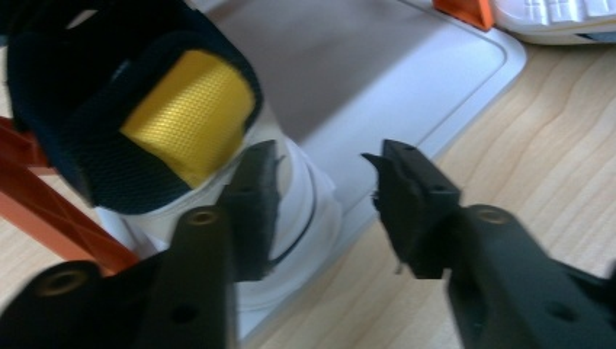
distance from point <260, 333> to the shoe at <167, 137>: 3.9 in.
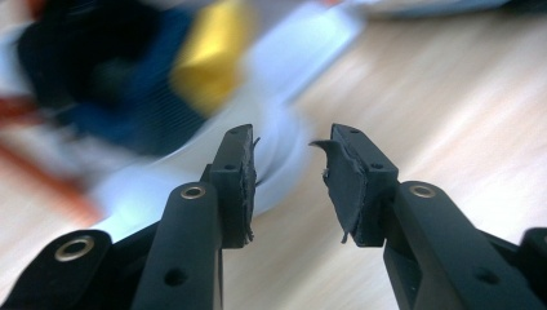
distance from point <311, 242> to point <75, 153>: 7.4 in.
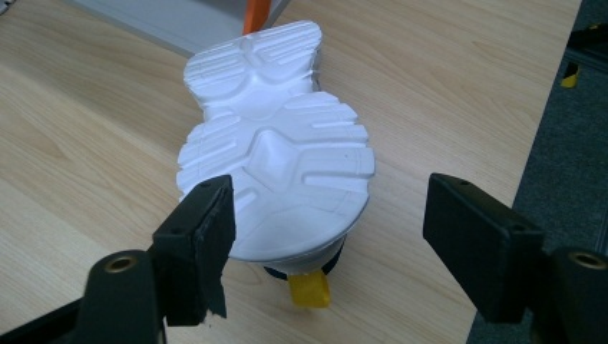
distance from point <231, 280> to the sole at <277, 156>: 4.9 in.
